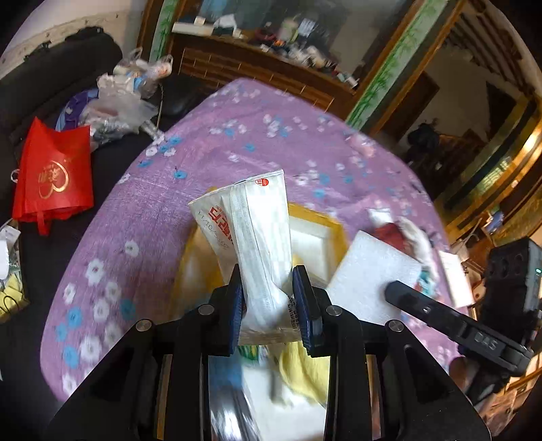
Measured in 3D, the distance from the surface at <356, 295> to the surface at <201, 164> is 0.266 meters.
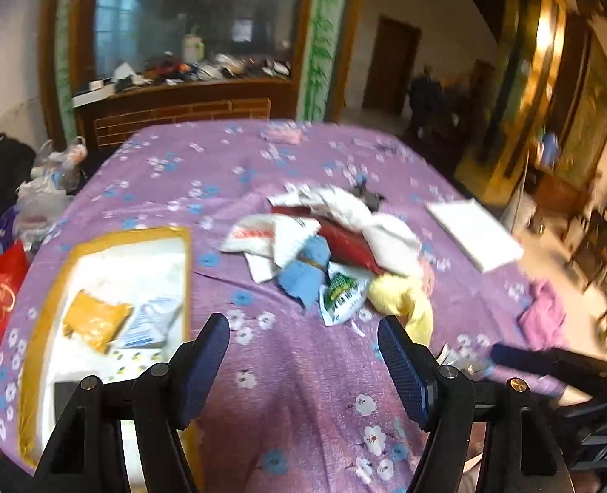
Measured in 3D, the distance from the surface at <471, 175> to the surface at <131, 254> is 2.468 meters.
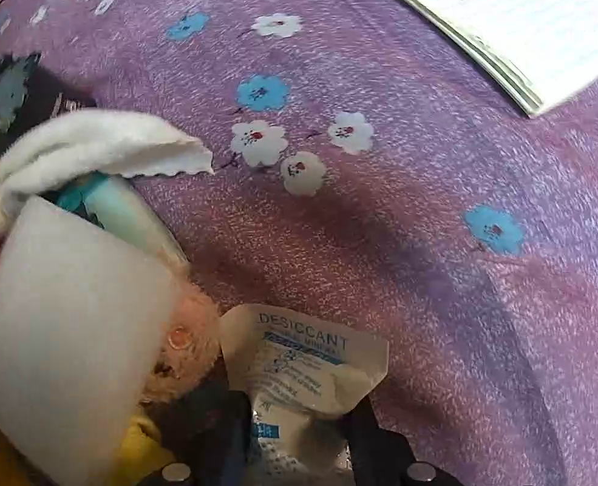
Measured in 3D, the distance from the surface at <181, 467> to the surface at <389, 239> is 0.088 meters.
